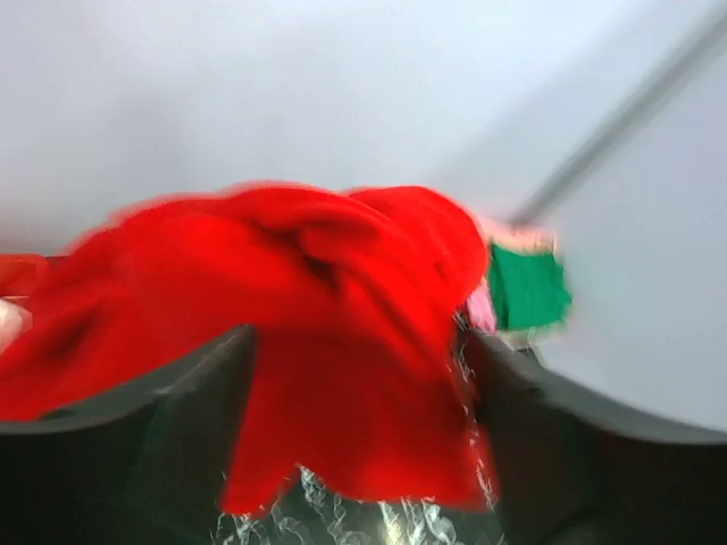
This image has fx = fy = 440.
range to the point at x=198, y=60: 474 millimeters
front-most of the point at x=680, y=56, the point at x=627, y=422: the point at x=627, y=422
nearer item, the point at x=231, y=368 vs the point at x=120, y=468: the point at x=120, y=468
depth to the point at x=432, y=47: 556 millimeters
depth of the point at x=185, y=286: 158 millimeters
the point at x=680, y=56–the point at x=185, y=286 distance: 908 millimeters
